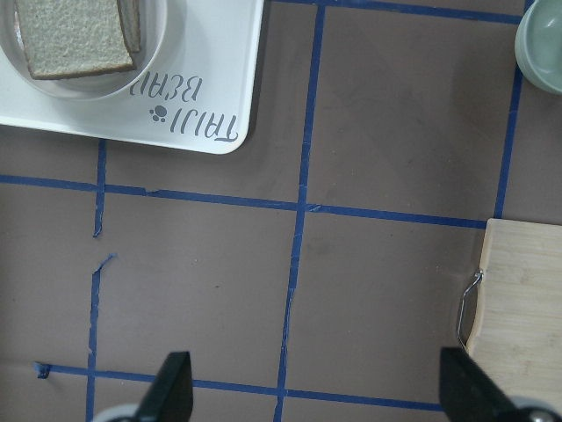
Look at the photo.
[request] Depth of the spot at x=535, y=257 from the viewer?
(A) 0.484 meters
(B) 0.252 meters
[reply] (A) 0.484 meters
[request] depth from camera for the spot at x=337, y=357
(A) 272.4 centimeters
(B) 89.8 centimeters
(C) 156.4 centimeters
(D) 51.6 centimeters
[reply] (D) 51.6 centimeters
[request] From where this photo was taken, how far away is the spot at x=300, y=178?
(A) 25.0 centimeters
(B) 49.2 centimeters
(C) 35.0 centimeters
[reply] (B) 49.2 centimeters
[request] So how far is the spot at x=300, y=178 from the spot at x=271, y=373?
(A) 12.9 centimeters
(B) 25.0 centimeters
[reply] (B) 25.0 centimeters
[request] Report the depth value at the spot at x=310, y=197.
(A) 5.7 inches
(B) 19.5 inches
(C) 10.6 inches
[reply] (B) 19.5 inches
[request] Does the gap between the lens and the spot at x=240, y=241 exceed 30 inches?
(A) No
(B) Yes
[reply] (A) No
